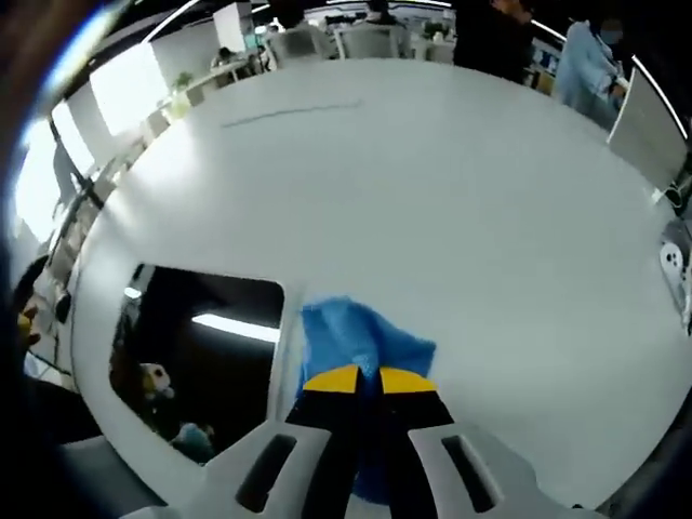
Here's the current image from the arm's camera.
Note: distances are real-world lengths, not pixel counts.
What distance is there between the spot at (377, 329) and the spot at (191, 355)? about 143 millimeters
Which sits closer to the camera, the spot at (359, 169) or the spot at (491, 225), in this frame? the spot at (491, 225)
depth of the spot at (529, 307) about 135 millimeters
distance from camera to the spot at (191, 355)? about 131 millimeters
